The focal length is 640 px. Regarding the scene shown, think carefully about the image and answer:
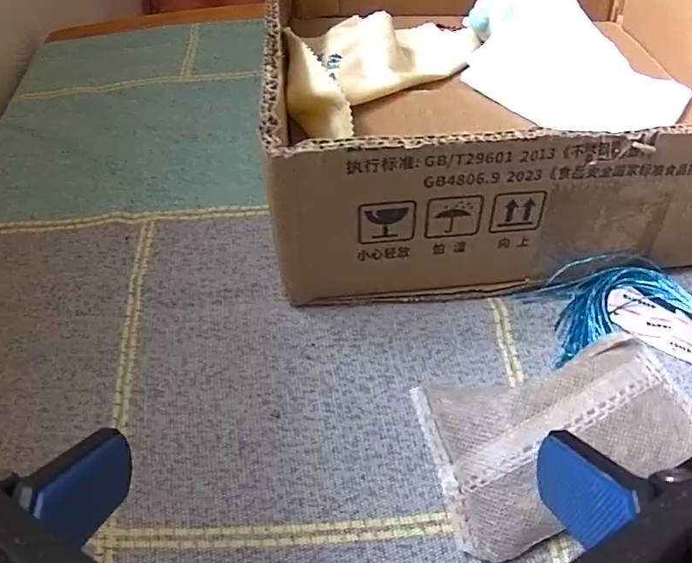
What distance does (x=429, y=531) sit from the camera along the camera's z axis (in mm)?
194

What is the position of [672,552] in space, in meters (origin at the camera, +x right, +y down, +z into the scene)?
(0.045, 0.037, 0.075)

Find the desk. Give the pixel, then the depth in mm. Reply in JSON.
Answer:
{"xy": [256, 395], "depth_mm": 229}

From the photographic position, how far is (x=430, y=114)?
0.313 meters

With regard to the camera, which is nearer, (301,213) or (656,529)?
(656,529)

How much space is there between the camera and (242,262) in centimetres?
27.2

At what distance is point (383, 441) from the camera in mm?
216

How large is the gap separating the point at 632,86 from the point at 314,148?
22.3cm

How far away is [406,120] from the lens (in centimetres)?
30.8

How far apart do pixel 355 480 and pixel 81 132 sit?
252mm

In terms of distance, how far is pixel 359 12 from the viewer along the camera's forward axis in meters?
0.408

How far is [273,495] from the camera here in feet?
0.665

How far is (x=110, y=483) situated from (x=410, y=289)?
15.5 cm

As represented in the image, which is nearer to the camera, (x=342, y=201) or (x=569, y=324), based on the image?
(x=342, y=201)

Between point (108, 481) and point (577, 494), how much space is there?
92mm

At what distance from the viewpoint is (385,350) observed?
9.55 inches

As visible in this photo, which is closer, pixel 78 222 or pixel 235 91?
pixel 78 222

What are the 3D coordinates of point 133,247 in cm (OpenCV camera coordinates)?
(-9.5, -1.5, 27.8)
